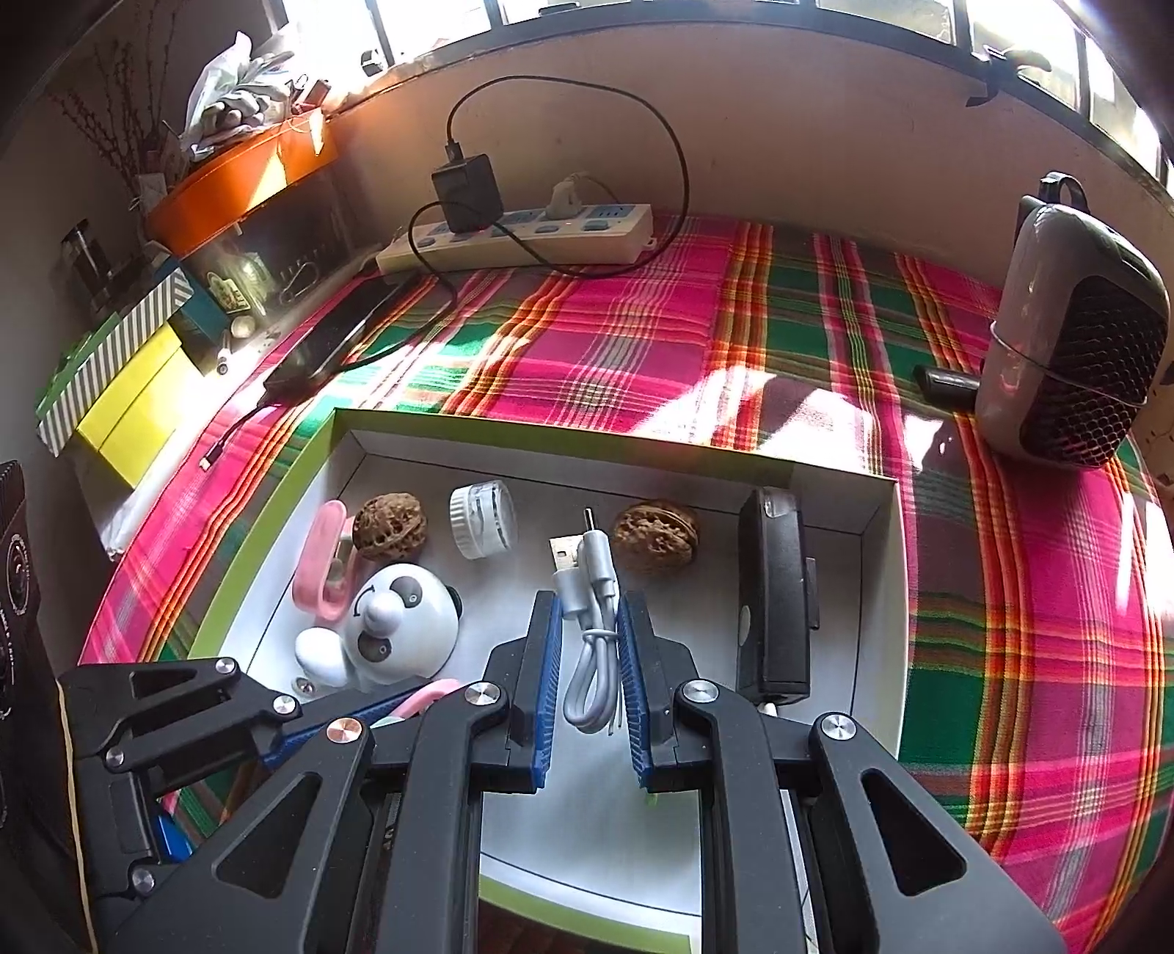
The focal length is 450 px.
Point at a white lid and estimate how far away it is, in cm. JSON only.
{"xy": [483, 521], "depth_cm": 15.6}
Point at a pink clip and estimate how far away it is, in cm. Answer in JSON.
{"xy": [323, 581], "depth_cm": 15.4}
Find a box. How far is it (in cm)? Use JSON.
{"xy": [580, 846], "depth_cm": 10.7}
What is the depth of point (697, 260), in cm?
29.6
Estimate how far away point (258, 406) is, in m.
0.285
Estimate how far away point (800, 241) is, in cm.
30.4
